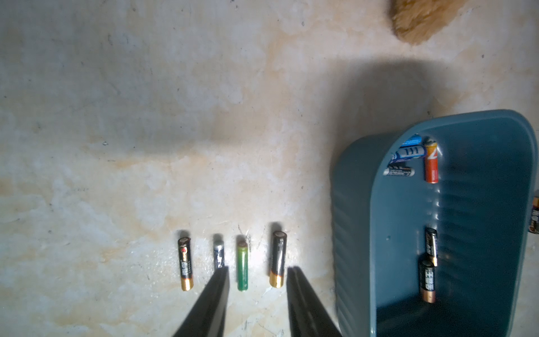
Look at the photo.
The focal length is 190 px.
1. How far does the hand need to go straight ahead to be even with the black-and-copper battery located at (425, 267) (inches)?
3.4 inches
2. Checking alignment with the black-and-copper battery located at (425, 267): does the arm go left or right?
right
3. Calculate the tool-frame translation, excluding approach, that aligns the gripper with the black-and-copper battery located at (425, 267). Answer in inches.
7.6 inches right, then 4.3 inches down
